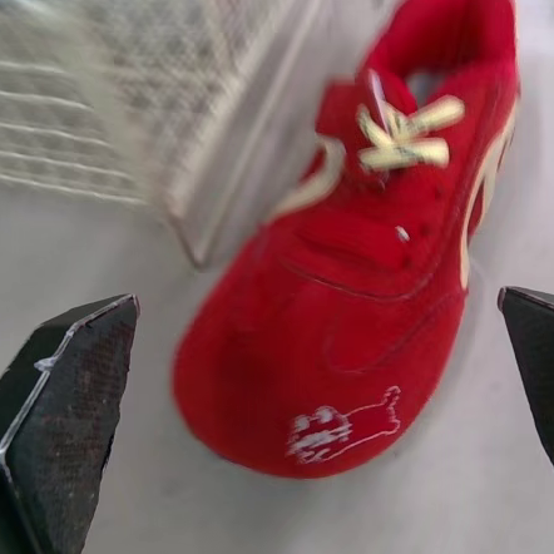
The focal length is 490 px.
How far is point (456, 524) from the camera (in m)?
0.132
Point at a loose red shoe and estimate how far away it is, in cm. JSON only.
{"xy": [356, 316], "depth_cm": 12.8}
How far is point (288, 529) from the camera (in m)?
0.139
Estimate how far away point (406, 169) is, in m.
0.135
